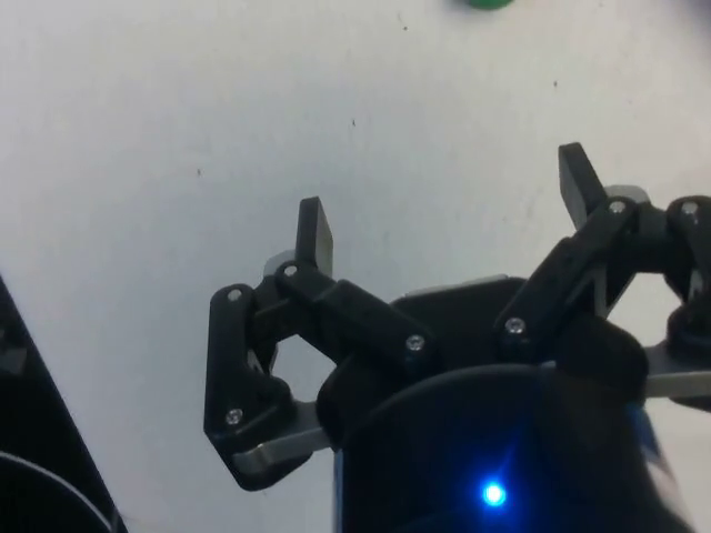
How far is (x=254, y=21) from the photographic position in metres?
0.41

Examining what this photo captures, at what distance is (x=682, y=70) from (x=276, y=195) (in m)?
0.27

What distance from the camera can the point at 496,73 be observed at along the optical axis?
16.19 inches

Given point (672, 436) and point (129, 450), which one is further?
point (129, 450)

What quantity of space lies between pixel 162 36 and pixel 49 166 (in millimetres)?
131

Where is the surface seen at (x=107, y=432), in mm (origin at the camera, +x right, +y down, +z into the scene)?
(-226, 139, 615)

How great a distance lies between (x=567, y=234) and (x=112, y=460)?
1.493 feet

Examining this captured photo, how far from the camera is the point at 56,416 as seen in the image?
613mm

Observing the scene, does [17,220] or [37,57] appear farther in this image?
[17,220]

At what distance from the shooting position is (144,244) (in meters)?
0.50

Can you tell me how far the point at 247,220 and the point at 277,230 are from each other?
0.02 metres

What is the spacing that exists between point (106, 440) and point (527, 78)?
1.561ft

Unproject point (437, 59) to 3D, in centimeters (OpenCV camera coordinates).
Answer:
(4.8, -13.2, 41.0)

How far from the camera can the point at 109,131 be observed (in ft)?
1.50

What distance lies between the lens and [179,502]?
25.92 inches

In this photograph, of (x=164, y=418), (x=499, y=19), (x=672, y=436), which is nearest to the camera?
(x=499, y=19)

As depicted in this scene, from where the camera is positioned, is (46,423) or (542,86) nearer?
(542,86)

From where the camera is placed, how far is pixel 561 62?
404 millimetres

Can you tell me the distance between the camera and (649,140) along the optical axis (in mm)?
424

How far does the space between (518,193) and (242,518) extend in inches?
16.48

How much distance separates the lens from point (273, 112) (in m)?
0.44

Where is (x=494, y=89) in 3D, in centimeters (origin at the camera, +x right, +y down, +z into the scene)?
(8.4, -11.6, 41.6)

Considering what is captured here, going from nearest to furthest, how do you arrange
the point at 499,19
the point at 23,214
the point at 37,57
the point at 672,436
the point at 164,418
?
the point at 499,19, the point at 37,57, the point at 23,214, the point at 672,436, the point at 164,418
